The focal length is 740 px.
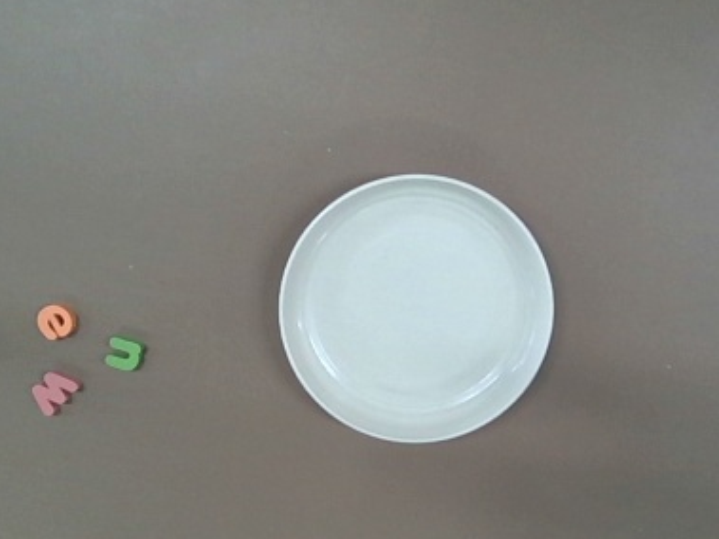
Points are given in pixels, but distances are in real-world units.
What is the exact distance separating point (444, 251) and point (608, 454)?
21.0 centimetres

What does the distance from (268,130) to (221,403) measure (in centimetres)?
21.0

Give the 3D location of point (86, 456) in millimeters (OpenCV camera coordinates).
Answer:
(-214, 148, 587)

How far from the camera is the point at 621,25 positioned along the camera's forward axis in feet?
1.691

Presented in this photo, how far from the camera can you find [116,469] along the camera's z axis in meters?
0.587

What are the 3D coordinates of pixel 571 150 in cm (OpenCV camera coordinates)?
(15.5, -8.6, 53.0)

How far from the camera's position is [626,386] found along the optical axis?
55.2 cm

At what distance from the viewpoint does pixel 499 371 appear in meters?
0.545

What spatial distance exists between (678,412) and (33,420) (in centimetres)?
50.4

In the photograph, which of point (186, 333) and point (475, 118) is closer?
point (475, 118)

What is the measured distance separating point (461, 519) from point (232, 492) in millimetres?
185

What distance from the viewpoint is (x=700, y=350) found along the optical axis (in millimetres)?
545

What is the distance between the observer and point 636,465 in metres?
0.561

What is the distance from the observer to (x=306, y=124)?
21.22 inches

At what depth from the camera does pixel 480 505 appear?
0.573 m

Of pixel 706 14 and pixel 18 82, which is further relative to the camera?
pixel 18 82

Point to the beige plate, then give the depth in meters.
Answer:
[418, 308], 0.548 meters
